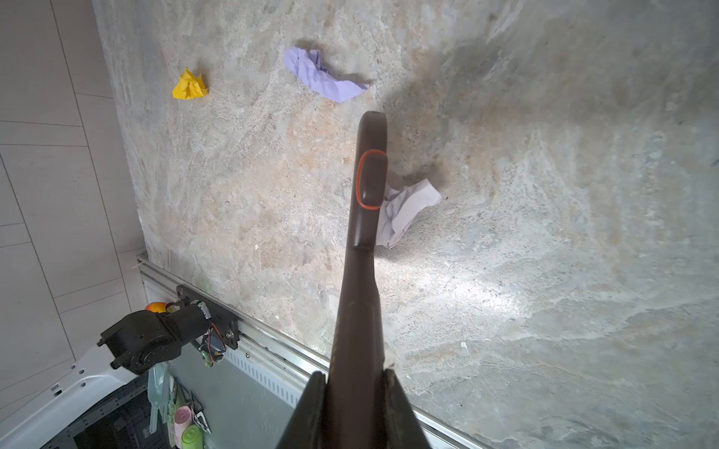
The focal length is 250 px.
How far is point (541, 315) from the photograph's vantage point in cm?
20.9

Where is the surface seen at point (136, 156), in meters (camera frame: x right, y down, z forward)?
(-0.441, -0.172, 0.530)

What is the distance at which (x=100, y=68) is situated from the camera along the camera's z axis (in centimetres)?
56.0

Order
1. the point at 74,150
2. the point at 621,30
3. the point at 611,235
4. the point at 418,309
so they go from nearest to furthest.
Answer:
the point at 621,30
the point at 611,235
the point at 418,309
the point at 74,150

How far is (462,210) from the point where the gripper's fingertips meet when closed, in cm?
18.2

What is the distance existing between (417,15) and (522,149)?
0.131 meters

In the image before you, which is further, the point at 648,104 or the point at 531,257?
the point at 531,257

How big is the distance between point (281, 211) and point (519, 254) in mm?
271

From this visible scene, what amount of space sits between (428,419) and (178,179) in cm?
53.3

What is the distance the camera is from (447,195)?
226 mm

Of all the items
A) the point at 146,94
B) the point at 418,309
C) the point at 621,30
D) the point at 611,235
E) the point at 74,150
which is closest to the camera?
the point at 621,30

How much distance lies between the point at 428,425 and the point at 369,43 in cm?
38.5

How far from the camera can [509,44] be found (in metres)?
0.179

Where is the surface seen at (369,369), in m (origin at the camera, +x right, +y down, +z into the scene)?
(0.008, 0.040, 0.086)

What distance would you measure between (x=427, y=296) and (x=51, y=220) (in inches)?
30.93

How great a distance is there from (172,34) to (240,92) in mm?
163

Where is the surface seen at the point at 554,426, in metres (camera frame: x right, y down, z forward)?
(0.187, 0.153, 0.224)

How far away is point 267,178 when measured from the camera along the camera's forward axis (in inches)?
13.45

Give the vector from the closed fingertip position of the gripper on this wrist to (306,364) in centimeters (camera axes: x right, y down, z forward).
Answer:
(-6.1, 12.5, 29.8)

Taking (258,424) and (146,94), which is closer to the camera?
(146,94)

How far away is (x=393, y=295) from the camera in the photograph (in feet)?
0.923

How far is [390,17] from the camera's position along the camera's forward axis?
0.706 feet

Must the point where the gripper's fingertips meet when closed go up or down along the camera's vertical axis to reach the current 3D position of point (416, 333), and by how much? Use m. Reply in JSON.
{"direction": "down", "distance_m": 0.043}

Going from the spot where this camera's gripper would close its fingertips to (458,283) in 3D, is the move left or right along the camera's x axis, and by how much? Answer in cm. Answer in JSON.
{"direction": "right", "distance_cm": 10.7}

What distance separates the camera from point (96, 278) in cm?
62.1

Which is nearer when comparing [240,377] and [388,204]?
[388,204]

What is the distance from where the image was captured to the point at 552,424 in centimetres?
22.5
